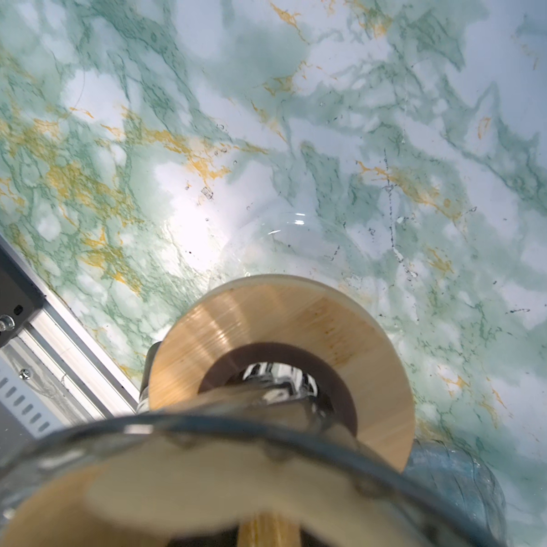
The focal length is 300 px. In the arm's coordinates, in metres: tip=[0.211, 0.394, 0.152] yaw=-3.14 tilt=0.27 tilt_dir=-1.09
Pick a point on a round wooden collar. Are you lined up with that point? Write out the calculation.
Round wooden collar: at (283, 312)
Where the gripper would land: (289, 293)
Error right in the picture ≈ 0.004 m
Error up in the picture ≈ 0.033 m, ignoring height (the point only appears below the landing spot because of the viewpoint)
Picture right, in the arm's axes = (cos(yaw), sin(yaw)) = (cos(-3.14), sin(-3.14)) = (-1.000, -0.002)
Picture up, in the arm's axes = (-sin(yaw), cos(yaw)) = (0.002, -1.000)
Move = error right × picture right + error up × picture up = 0.004 × (-1.000, -0.002) + 0.033 × (0.002, -1.000) = (-0.004, -0.033) m
Goal = tip + move = (0.211, 0.394) + (-0.004, -0.033) = (0.207, 0.361) m
Length of the move = √((-0.004)² + (-0.033)²) = 0.033 m
Lined up (within 0.02 m)? 0.033 ≥ 0.02, so no
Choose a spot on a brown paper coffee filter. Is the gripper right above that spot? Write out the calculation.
Brown paper coffee filter: at (184, 488)
Where the gripper would land: (289, 293)
Error right in the picture ≈ -0.012 m
Error up in the picture ≈ 0.018 m, ignoring height (the point only appears below the landing spot because of the viewpoint)
Picture right, in the arm's axes = (cos(yaw), sin(yaw)) = (cos(-3.14), sin(-3.14)) = (-1.000, -0.002)
Picture up, in the arm's axes = (-sin(yaw), cos(yaw)) = (0.002, -1.000)
Move = error right × picture right + error up × picture up = -0.012 × (-1.000, -0.002) + 0.018 × (0.002, -1.000) = (0.012, -0.018) m
Goal = tip + move = (0.211, 0.394) + (0.012, -0.018) = (0.223, 0.376) m
Length of the move = √(0.012² + (-0.018)²) = 0.022 m
Lined up (within 0.02 m)? 0.022 ≥ 0.02, so no
